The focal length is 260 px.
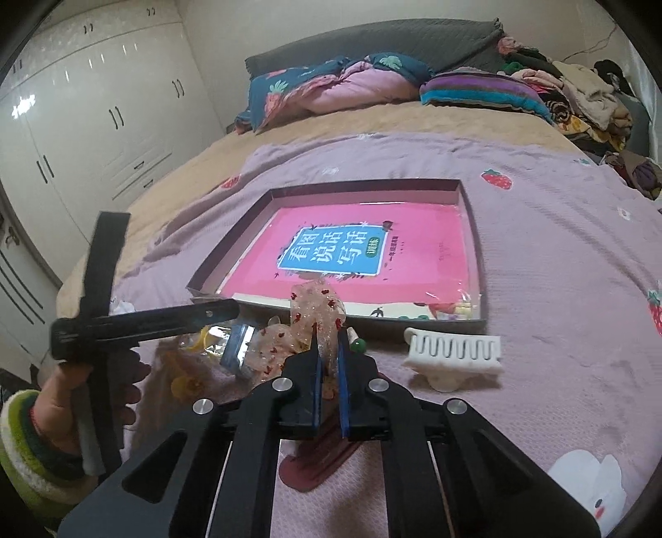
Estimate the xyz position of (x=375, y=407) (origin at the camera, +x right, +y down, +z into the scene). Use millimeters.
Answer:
(14, 41, 68)

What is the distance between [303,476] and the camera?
0.133 meters

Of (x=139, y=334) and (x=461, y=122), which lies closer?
(x=139, y=334)

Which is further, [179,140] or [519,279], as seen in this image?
[179,140]

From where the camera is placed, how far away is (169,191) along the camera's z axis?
2.840 feet

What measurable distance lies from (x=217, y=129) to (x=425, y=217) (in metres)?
2.951

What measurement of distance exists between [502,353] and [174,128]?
283.0cm

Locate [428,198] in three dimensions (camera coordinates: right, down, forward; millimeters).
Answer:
(141, -104, 330)

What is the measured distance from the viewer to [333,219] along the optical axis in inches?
14.14

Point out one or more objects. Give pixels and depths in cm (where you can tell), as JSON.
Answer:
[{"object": "blanket", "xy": [558, 257]}, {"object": "pink book", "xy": [372, 265], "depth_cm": 27.1}, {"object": "sheer bow", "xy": [316, 308]}]

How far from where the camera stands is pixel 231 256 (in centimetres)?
33.5

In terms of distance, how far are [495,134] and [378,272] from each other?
2.041 feet

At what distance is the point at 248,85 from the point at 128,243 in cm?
226.6

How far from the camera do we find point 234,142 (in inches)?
47.26

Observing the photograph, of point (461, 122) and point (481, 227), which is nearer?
point (481, 227)

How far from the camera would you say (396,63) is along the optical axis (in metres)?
0.886

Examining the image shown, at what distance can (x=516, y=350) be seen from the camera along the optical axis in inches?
6.25

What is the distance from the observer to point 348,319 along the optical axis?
0.627ft
